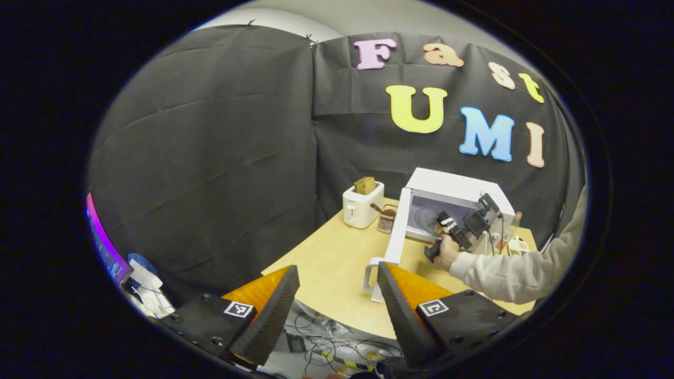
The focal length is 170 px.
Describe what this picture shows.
A fisheye view past two gripper jaws shows a light wood-coloured table with a white toaster and an open white microwave, a person's arm holding a black device near the microwave, and colourful letters on a black curtain behind.
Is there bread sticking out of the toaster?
Yes, browned bread is sticking out of the top of the white toaster.
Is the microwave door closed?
No, it's open.
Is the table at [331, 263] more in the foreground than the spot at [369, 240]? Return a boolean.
true
